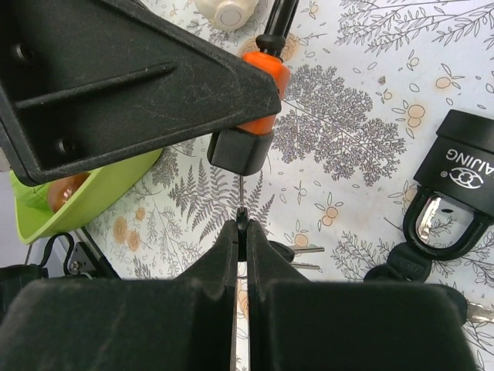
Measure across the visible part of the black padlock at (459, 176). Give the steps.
True span ≈ 8.8 cm
Endpoints: (439, 260), (474, 115)
Span in the image = sqrt((474 - 439)^2 + (260 - 115)^2) = 149 px
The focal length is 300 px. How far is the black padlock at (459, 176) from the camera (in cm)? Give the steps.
Depth = focal length * true span / span in the image = 300 * 8.8 / 149 = 17.7 cm
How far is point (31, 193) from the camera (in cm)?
46.5
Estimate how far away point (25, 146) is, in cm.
9.0
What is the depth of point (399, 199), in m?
0.216
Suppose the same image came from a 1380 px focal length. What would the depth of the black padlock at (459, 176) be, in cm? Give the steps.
Depth = focal length * true span / span in the image = 1380 * 8.8 / 149 = 81.5 cm
